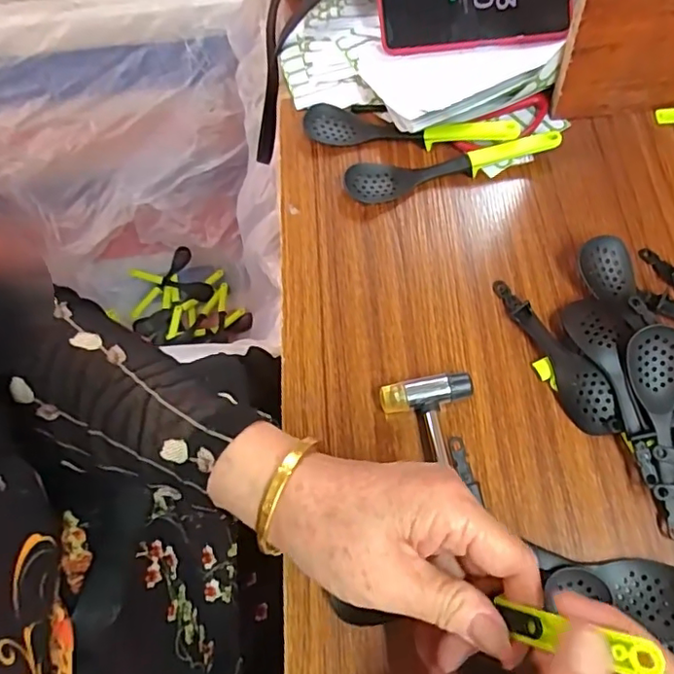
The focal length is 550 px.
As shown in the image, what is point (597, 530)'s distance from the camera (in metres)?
0.325

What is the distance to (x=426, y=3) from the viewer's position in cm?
45.7

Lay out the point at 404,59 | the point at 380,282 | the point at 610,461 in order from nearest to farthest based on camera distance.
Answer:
the point at 610,461, the point at 380,282, the point at 404,59

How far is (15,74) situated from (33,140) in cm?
10.2

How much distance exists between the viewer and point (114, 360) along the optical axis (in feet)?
1.042

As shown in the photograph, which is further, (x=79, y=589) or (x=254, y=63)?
(x=254, y=63)

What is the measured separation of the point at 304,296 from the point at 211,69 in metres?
0.686

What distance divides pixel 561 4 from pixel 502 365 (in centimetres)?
31.9

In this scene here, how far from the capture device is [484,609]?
0.803ft

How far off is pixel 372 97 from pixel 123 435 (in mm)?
344

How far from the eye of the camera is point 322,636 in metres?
0.325

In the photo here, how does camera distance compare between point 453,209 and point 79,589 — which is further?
point 453,209

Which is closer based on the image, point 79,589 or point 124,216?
point 79,589

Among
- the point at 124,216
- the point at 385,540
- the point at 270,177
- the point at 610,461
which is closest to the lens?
the point at 385,540

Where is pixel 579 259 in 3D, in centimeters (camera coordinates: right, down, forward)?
(18.0, -5.8, 38.4)

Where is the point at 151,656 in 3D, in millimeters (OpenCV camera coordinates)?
(-112, 199, 370)

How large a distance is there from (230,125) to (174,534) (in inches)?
27.59

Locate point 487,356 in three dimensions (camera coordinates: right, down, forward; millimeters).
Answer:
(108, 13, 379)

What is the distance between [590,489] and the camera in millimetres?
336

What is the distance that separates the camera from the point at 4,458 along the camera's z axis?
250 millimetres

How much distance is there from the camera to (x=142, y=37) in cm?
92.5

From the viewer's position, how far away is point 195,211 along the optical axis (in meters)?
1.053

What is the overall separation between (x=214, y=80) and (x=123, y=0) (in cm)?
16.5
